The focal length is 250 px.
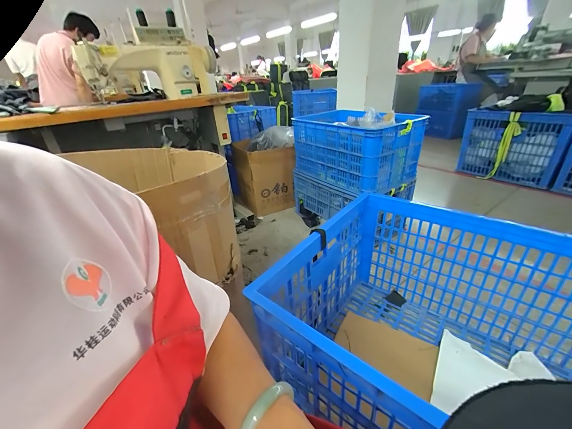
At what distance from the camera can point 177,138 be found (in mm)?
1500

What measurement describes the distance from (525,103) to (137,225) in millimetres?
2394

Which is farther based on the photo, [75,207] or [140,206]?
[140,206]

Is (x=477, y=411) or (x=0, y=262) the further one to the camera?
(x=477, y=411)

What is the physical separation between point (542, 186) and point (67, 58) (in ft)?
11.05

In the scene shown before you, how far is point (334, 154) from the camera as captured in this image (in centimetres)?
123.8

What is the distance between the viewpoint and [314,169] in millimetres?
1399

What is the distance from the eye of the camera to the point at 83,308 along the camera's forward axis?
0.15 meters

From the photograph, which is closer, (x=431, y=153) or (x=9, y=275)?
(x=9, y=275)

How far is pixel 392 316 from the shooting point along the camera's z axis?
3.024ft

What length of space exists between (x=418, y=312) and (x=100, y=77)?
156.0 centimetres

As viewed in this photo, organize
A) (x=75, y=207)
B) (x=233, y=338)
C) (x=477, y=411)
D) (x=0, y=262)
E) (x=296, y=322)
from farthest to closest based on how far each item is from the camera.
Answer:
(x=296, y=322) → (x=233, y=338) → (x=477, y=411) → (x=75, y=207) → (x=0, y=262)

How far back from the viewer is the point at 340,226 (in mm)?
791

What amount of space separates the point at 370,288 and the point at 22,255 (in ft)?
3.53

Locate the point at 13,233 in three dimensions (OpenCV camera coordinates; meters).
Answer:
(-0.152, 0.011, 0.142)

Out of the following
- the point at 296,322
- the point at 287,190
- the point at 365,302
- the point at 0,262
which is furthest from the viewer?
the point at 287,190

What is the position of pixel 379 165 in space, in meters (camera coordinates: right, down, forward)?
(0.403, -0.210, 1.097)

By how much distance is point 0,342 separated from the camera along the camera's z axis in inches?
4.86

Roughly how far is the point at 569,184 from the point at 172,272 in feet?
7.62

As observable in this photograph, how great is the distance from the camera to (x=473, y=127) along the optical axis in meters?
1.91

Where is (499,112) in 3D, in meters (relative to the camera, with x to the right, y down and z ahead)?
(1.452, -0.693, 1.722)

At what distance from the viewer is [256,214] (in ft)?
5.37

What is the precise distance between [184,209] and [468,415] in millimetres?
478
